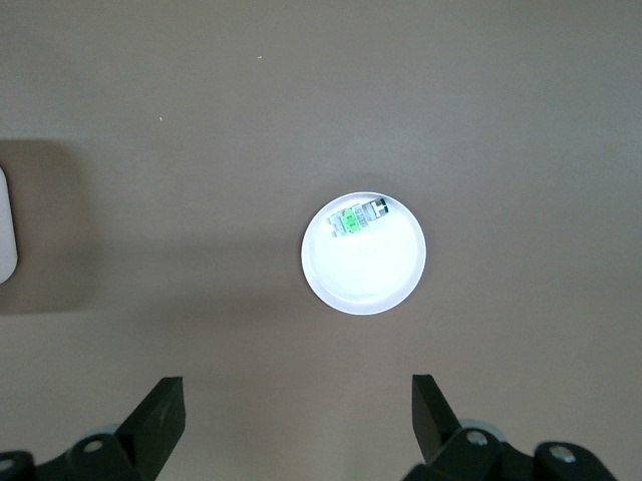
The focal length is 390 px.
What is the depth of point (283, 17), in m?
0.54
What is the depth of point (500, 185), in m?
0.58
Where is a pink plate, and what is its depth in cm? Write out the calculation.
Location: (365, 277)
Endpoints: (301, 253), (425, 253)
Size in pixels = 425 − 301 = 124 px
True size ≈ 18.4 cm
Distance = focal length × true size / size in pixels = 390 × 18.4 / 124 = 57.9 cm
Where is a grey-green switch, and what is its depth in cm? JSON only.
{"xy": [357, 218], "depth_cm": 55.3}
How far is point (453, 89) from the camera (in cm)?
56.2
